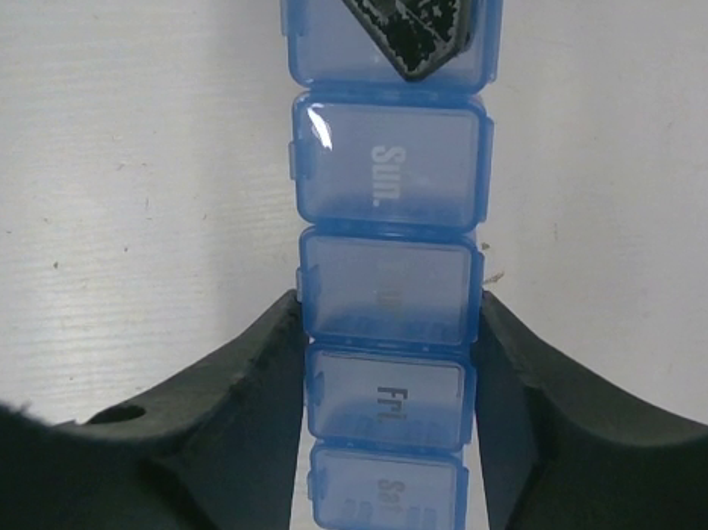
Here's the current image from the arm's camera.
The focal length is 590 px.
What distance separates point column 408, row 397 from the camera, in cm? Number only.

13.6

what is distance of point column 123, row 50 to the camera
Give it in cm. Number only.

26.2

If I'm looking through this camera, how far away is point column 616, row 296, in cm? Number only.

28.5

